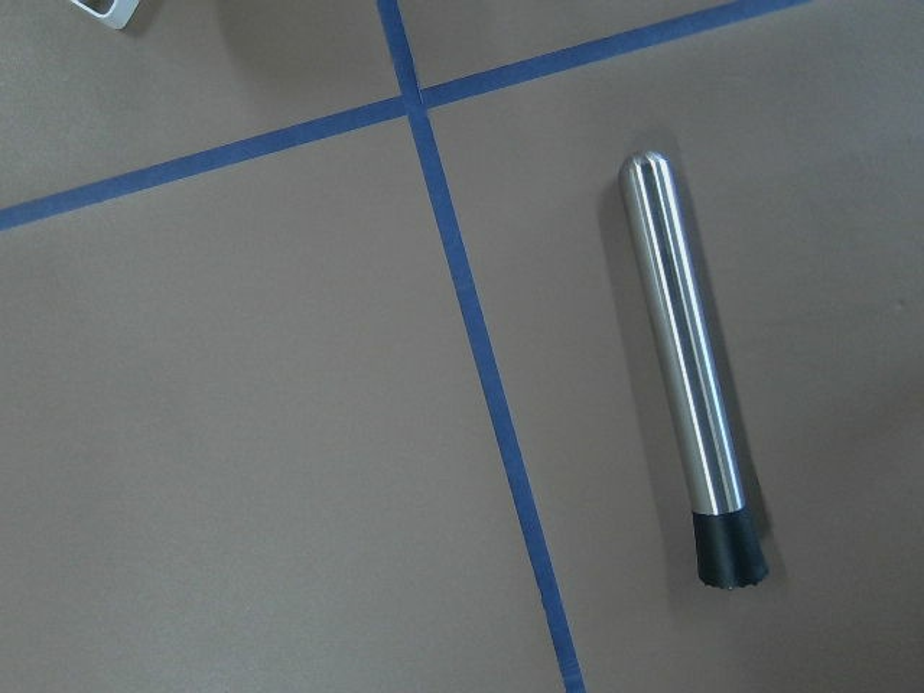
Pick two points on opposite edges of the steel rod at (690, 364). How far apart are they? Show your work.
Actual size ≈ 21.1 cm
Edge pixels: (647, 151), (735, 586)
Apparent size = √((735 - 647)² + (586 - 151)²) = 444 px
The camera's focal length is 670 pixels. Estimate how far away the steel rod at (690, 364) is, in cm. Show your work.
Distance = focal length · actual size / apparent size = 670 · 21.1 / 444 = 31.8 cm
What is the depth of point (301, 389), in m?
0.337
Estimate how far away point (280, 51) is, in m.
0.327
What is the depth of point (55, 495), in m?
0.340
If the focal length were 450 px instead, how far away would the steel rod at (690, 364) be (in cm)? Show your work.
Distance = focal length · actual size / apparent size = 450 · 21.1 / 444 = 21.4 cm
